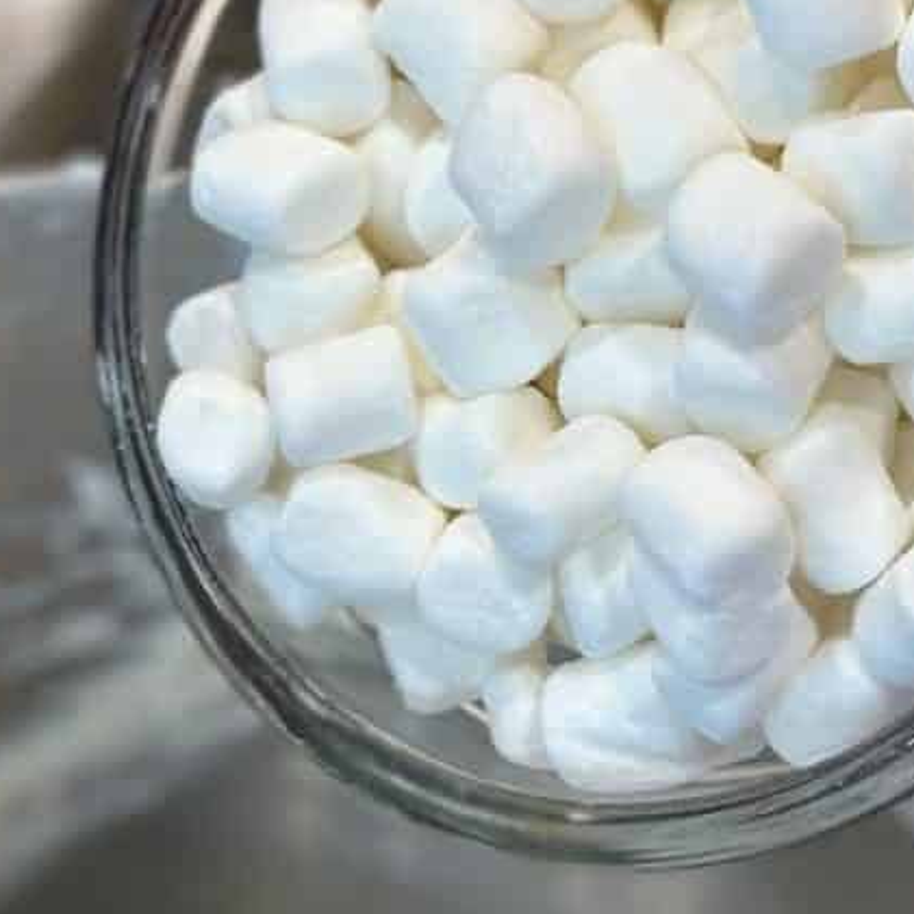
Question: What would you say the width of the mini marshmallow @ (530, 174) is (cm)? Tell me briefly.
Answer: In reality, the mini marshmallow @ (530, 174) is 1.1 cm wide.

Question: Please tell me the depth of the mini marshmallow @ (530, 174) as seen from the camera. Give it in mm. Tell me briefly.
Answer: Seen from the camera, the mini marshmallow @ (530, 174) lies at a depth of 255 mm.

